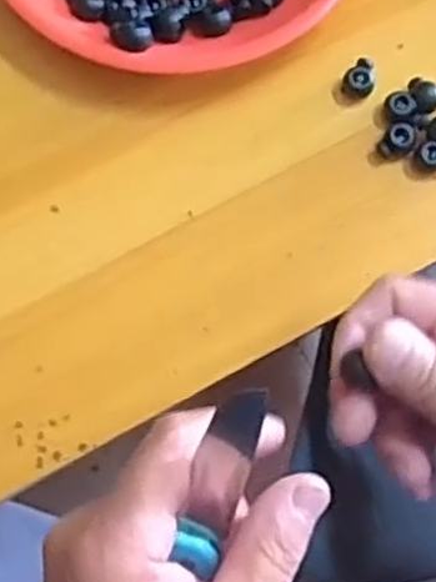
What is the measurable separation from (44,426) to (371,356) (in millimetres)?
164

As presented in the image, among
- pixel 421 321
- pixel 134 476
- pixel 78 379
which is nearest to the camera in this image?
pixel 134 476

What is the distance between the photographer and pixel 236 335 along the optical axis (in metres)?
0.41

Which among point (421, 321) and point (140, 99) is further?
point (140, 99)

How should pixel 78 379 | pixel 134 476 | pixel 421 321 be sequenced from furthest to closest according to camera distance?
pixel 78 379 → pixel 421 321 → pixel 134 476

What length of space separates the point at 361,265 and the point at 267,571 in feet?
0.56

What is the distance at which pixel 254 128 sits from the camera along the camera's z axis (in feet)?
1.41

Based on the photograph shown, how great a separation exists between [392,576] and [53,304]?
247 mm

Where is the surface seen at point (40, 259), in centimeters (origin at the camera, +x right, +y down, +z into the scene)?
(-8.4, -1.6, 42.1)

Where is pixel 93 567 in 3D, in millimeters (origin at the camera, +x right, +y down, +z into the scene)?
(-38, 86, 279)

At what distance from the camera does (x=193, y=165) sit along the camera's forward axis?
427 millimetres

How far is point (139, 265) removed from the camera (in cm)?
41.8

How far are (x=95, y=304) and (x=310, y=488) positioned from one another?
0.519 feet

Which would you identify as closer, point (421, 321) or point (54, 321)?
point (421, 321)

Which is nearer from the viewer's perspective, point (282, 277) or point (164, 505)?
point (164, 505)

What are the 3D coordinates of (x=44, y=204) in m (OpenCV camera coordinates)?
(-0.083, -0.042, 0.426)

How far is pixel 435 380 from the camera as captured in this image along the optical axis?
0.32 metres

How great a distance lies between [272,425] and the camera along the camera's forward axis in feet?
1.05

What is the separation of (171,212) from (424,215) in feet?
0.40

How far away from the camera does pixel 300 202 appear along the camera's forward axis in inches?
16.58

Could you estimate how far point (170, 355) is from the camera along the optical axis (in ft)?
1.34

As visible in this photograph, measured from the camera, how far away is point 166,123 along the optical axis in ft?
1.42

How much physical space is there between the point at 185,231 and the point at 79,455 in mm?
114
